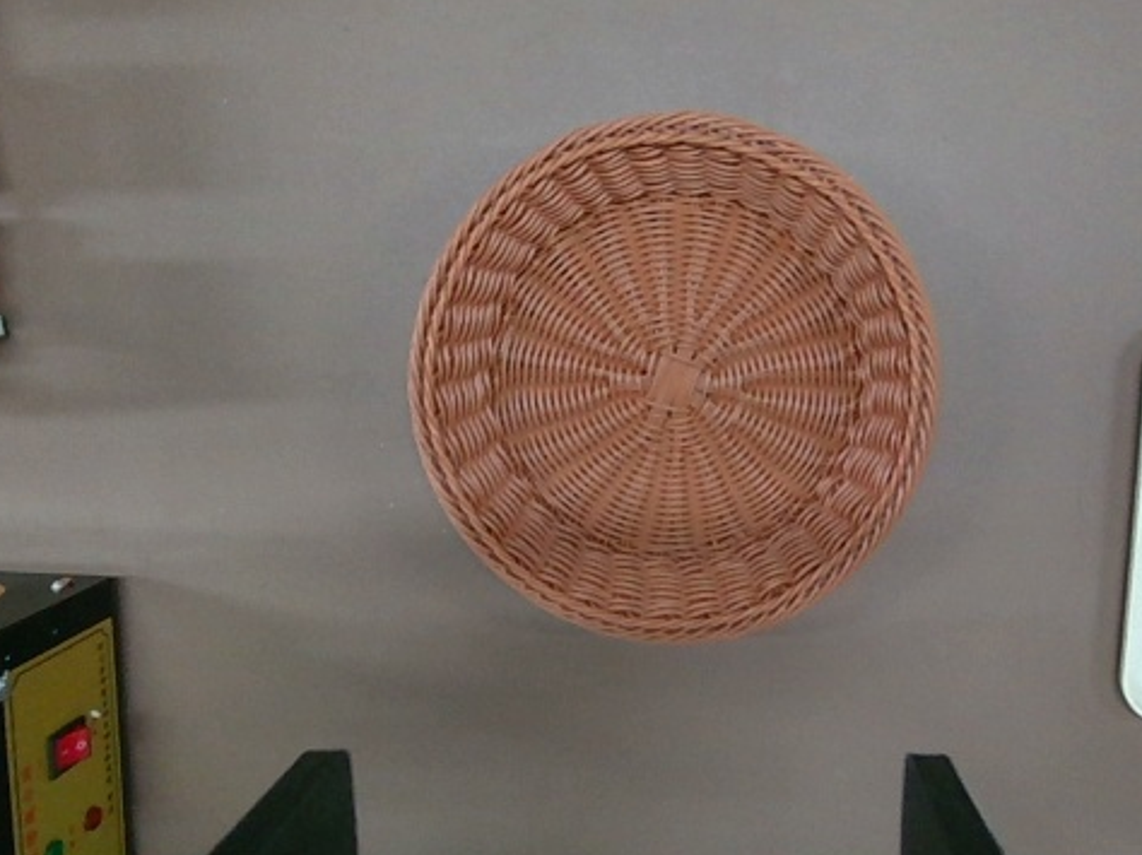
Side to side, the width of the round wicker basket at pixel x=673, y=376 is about 0.29m.
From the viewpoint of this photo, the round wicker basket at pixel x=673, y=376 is 0.56m away.
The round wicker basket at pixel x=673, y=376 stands 0.06m high.
